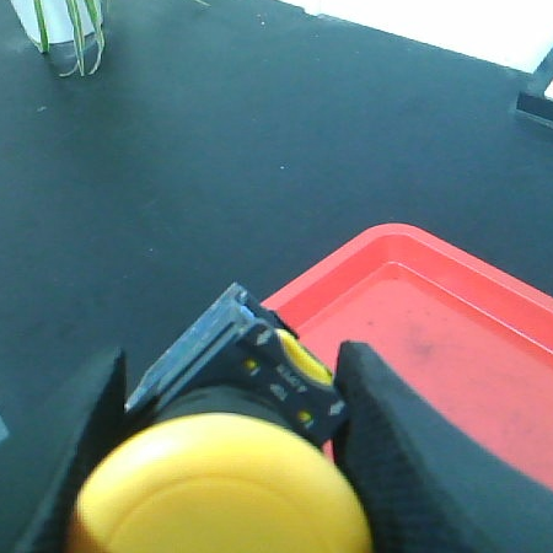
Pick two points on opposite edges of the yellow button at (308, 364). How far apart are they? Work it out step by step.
True span ≈ 1.3 cm
Edge pixels: (277, 335), (329, 384)
Span in pixels = √((329 - 277)² + (384 - 335)²) = 71 px
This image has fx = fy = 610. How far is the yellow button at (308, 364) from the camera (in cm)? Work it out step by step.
Depth = focal length · true span / span in pixels = 610 · 1.3 / 71 = 11.2 cm
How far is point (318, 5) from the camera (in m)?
1.029
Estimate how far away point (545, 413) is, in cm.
43.1
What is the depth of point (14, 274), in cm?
63.2
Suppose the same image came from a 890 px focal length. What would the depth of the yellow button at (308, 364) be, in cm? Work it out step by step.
Depth = focal length · true span / span in pixels = 890 · 1.3 / 71 = 16.3 cm
